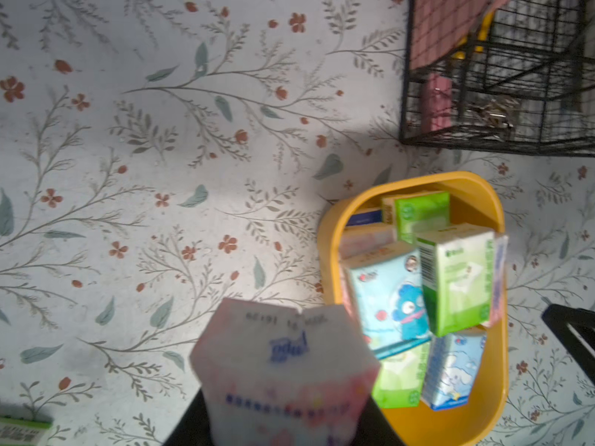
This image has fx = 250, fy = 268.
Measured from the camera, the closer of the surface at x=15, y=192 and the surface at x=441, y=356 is the surface at x=15, y=192.
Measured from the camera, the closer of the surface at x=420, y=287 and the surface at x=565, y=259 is the surface at x=420, y=287.
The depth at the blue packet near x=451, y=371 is 0.24 meters.
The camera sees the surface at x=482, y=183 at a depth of 0.22 meters.
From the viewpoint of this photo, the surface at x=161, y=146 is 0.21 meters away.
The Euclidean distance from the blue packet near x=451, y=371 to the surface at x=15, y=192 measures 0.39 meters.
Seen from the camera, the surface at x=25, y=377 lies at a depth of 0.19 meters.
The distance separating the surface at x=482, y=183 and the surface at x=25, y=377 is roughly 0.41 meters.
